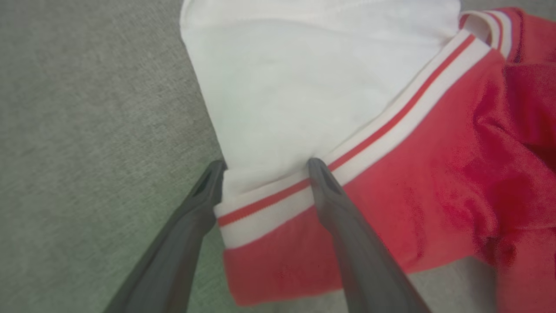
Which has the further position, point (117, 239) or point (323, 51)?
point (323, 51)

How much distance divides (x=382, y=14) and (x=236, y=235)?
5.98 inches

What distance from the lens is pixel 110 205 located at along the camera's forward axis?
97 millimetres

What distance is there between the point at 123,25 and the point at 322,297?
172 mm

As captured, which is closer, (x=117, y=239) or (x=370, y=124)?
(x=117, y=239)

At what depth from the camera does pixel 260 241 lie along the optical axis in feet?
0.339

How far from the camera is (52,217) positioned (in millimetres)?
94

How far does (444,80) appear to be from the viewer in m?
0.124

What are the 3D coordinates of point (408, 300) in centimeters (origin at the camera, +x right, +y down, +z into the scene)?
(3.1, 3.6, 4.9)

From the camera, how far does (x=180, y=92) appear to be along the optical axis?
0.107m

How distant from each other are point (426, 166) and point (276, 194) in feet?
0.278

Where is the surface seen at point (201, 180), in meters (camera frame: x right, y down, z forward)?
(-0.031, 0.013, 0.088)

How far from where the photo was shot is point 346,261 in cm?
6.4

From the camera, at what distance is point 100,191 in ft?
0.320

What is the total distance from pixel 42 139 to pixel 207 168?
82 millimetres

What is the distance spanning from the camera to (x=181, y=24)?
0.364 feet

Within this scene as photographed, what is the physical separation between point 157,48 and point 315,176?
102 mm

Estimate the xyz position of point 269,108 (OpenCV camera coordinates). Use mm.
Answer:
(-4, -22, 113)

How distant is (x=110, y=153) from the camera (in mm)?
100

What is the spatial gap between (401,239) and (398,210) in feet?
0.047
